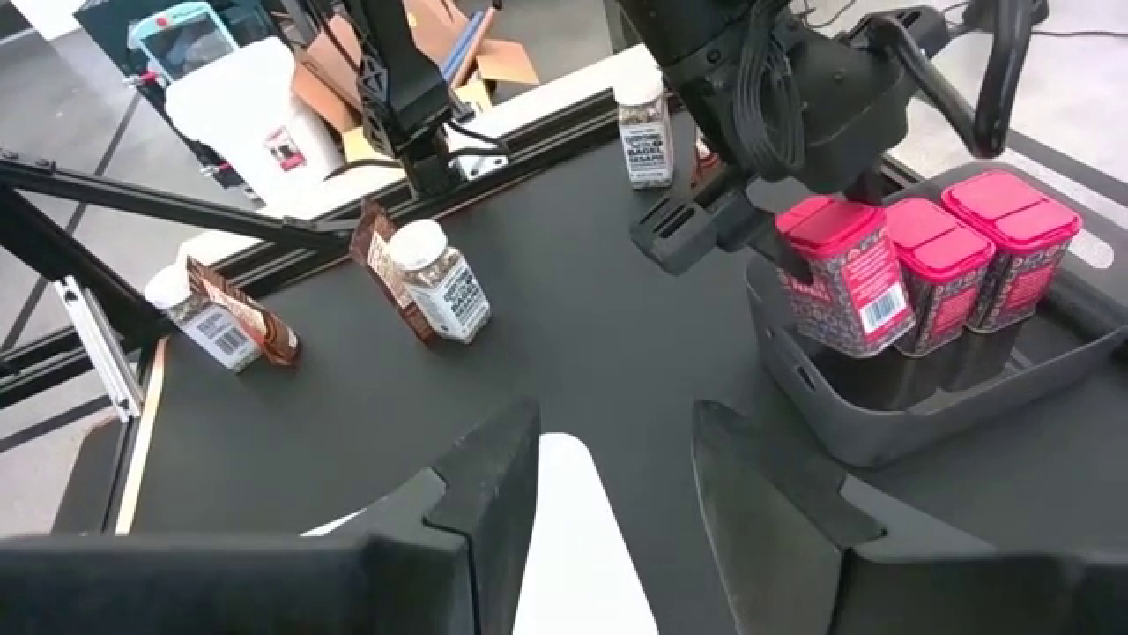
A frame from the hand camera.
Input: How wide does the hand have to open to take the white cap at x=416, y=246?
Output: 45 mm
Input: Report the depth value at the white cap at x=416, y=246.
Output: 444 mm
